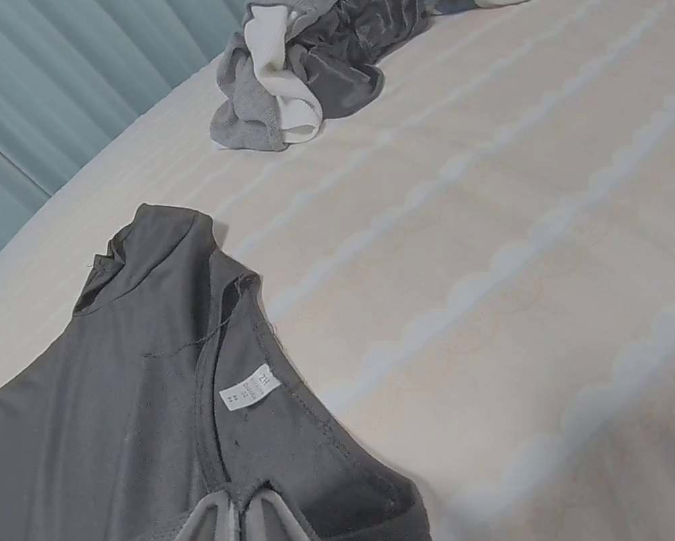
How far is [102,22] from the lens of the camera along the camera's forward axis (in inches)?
42.49

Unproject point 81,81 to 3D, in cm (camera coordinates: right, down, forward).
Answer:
(-103.9, -87.3, 115.5)

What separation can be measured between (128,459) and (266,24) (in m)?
0.409

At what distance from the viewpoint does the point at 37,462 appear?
191mm

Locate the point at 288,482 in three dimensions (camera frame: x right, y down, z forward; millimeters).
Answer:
(-18, 94, 139)

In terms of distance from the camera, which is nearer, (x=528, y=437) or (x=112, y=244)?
(x=528, y=437)

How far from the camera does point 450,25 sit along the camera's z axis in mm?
420

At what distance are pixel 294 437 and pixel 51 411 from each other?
0.249 meters

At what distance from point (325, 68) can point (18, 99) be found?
161.9 cm

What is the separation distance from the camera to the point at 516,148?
0.230 metres

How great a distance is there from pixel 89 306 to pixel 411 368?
33.4cm

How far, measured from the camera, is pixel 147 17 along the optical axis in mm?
1162

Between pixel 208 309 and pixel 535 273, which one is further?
pixel 208 309

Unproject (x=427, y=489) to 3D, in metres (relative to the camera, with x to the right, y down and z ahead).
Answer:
(0.040, 0.083, 0.124)

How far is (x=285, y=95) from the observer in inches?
13.60

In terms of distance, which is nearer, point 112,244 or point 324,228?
point 324,228

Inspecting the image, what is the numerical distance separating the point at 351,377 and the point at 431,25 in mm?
484

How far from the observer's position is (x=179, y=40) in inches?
50.11

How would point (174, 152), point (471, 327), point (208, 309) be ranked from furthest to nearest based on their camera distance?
point (174, 152) → point (208, 309) → point (471, 327)

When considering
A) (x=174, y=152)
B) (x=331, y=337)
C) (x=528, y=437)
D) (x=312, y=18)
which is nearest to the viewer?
(x=528, y=437)

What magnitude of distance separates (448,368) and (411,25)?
1.469 ft

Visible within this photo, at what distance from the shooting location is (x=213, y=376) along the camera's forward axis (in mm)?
195

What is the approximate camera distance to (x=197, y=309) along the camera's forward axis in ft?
0.751
